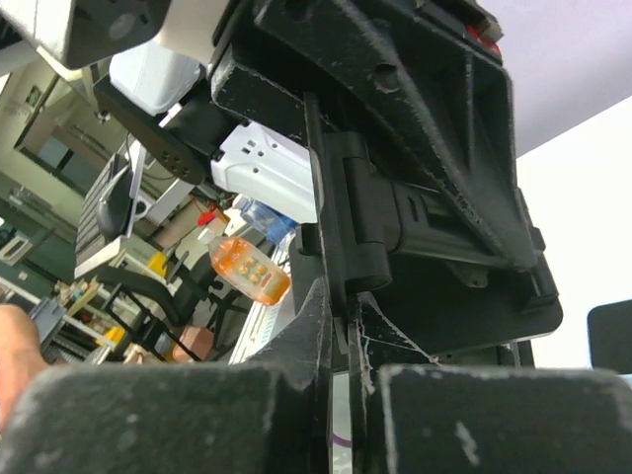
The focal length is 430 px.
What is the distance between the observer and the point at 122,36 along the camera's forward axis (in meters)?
0.14

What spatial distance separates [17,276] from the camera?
15.572 feet

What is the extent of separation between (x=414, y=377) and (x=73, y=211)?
5622mm

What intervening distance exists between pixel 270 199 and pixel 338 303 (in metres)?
0.34

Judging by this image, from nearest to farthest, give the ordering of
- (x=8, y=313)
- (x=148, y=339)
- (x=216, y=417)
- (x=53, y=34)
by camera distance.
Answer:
(x=216, y=417) < (x=53, y=34) < (x=8, y=313) < (x=148, y=339)

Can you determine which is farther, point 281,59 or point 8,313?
point 8,313

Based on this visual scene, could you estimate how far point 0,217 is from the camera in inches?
184.39

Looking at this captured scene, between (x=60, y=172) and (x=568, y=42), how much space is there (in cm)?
532.8

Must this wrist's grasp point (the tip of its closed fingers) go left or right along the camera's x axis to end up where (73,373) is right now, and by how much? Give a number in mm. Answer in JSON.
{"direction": "left", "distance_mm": 29}

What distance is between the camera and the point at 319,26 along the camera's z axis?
0.406 feet

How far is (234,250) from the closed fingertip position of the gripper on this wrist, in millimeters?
696

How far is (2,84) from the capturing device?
174.06 inches

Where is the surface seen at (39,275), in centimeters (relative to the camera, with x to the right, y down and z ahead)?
(-299.3, 41.4, 485.3)

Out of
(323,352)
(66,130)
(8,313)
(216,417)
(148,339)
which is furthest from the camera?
(66,130)

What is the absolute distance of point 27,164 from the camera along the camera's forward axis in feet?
15.50

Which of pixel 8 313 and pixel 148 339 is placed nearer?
pixel 8 313

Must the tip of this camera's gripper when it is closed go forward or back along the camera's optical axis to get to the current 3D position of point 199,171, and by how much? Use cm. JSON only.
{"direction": "forward", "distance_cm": 28.4}

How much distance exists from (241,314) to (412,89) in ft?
9.87

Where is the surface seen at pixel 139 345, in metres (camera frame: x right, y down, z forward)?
(-1.060, 0.655, 2.660)

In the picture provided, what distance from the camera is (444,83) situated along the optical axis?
15.6cm

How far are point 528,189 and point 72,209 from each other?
5317 millimetres

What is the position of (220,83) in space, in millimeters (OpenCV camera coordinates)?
(-32, -52, 146)

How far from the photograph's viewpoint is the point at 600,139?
506 millimetres

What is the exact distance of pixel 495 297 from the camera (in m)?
0.17

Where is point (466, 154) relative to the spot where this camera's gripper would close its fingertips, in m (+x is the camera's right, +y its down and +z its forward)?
(0.044, -0.047, 0.000)

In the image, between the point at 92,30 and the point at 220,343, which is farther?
the point at 220,343

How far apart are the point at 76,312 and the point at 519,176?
4.48 meters
